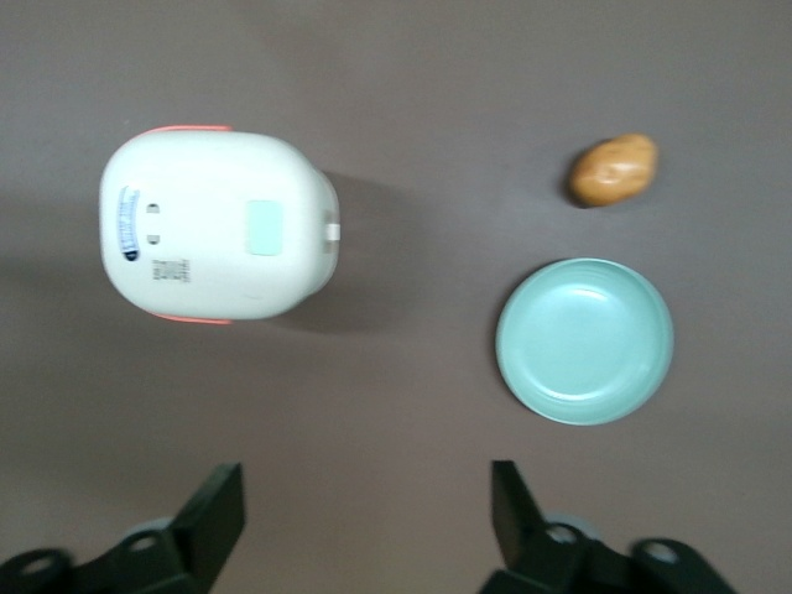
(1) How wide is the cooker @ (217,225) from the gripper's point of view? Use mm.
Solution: Approximately 217mm.
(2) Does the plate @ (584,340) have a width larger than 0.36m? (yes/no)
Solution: no
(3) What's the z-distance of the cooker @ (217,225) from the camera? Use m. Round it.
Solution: Maybe 0.39m.
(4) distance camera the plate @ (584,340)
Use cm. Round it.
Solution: Around 57cm.
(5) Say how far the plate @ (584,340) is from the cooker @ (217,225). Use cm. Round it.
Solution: 43cm or so.
